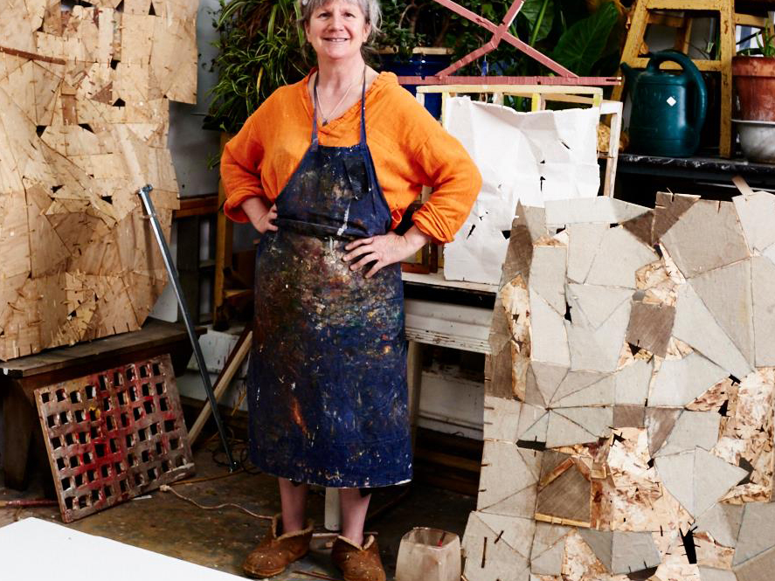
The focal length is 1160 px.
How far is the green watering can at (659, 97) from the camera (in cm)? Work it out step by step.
Edge pixels: (664, 50), (664, 157)
True size: about 33.0 cm
Size in pixels = 157 - 50 = 107 px
Distance from the camera = focal length * true size / size in pixels = 1160 * 33.0 / 107 = 357.8 cm
